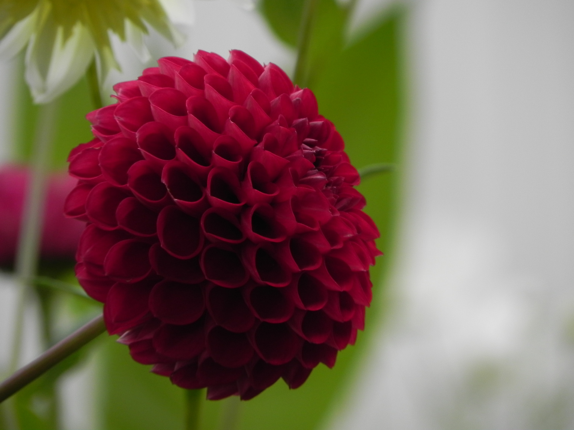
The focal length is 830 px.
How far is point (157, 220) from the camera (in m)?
0.14
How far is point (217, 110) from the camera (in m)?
0.14
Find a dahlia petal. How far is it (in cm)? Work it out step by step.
Position in the image: (126, 305)
Opposite edges: (107, 329), (147, 279)
Size in the image = sqrt((147 - 107)^2 + (329 - 279)^2) = 64 px
Physical size ≈ 1.1 cm
Depth = focal length * physical size / size in the image = 830 * 1.1 / 64 = 14.3 cm
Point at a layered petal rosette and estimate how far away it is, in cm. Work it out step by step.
Position in the image: (223, 225)
Opposite edges: (160, 59), (289, 386)
Size in the image = sqrt((289 - 160)^2 + (386 - 59)^2) = 352 px
Physical size ≈ 6.0 cm
Depth = focal length * physical size / size in the image = 830 * 6.0 / 352 = 14.1 cm
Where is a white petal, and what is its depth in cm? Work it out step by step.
Position in the image: (59, 64)
Opposite edges: (32, 96), (89, 32)
Size in the image = sqrt((89 - 32)^2 + (96 - 32)^2) = 86 px
Physical size ≈ 1.9 cm
Depth = focal length * physical size / size in the image = 830 * 1.9 / 86 = 18.3 cm
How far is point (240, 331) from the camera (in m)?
0.14
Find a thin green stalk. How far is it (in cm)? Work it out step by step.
Position in the image: (32, 219)
Opposite edges: (11, 371), (50, 102)
Size in the image = sqrt((50 - 11)^2 + (371 - 102)^2) = 272 px
Physical size ≈ 7.1 cm
Depth = focal length * physical size / size in the image = 830 * 7.1 / 272 = 21.7 cm
